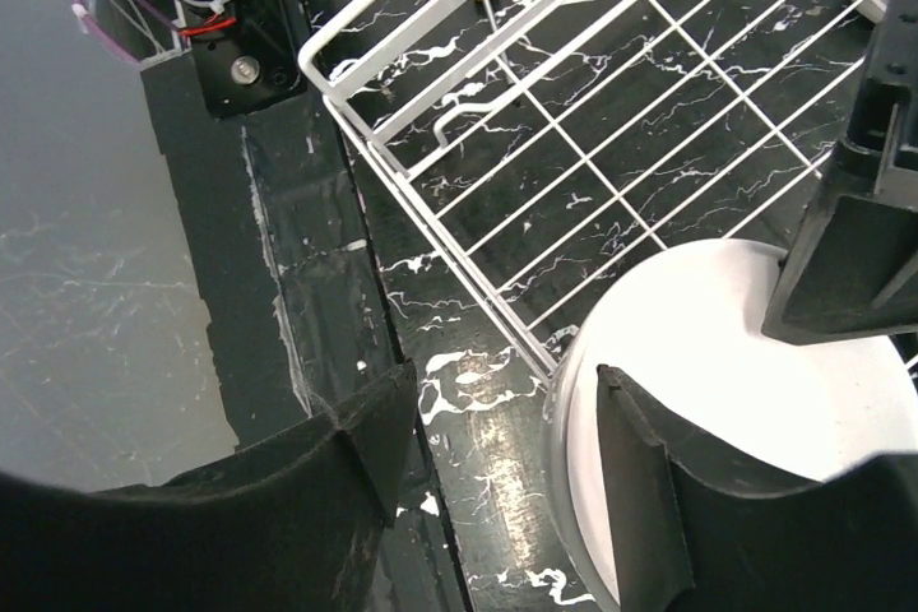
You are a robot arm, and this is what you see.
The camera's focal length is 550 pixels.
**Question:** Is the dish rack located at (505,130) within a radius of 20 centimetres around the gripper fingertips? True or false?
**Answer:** false

